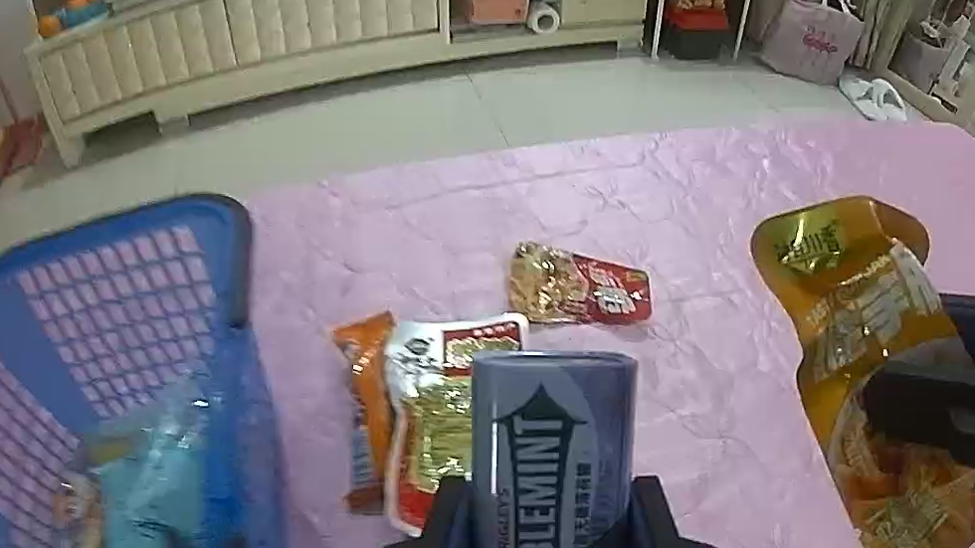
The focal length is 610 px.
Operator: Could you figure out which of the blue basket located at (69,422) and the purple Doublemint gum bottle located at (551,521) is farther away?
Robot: Farther: the blue basket
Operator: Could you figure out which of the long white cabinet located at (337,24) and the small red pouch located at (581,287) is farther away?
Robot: Farther: the long white cabinet
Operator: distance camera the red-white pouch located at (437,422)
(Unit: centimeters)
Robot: 30.2 cm or so.
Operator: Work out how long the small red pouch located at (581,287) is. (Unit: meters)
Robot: I make the small red pouch located at (581,287) about 0.090 m.
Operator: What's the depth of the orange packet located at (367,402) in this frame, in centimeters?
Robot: It's roughly 30.5 cm from the lens.
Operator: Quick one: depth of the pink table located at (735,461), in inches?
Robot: It's 12.1 in away.
